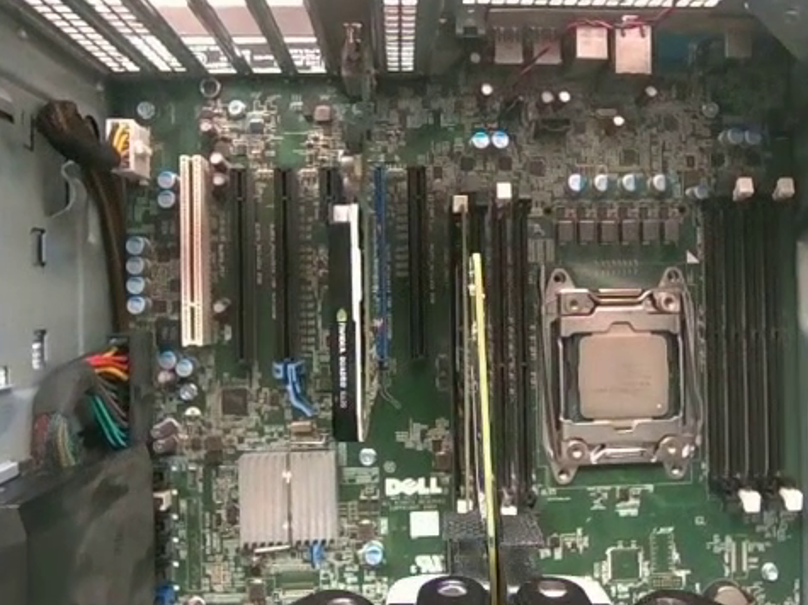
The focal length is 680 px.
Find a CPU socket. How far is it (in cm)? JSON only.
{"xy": [621, 374], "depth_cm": 31.8}
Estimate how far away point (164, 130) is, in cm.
31.3
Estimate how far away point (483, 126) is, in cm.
32.3
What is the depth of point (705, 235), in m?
0.328
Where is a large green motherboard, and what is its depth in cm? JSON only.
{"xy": [637, 527], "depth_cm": 32.5}
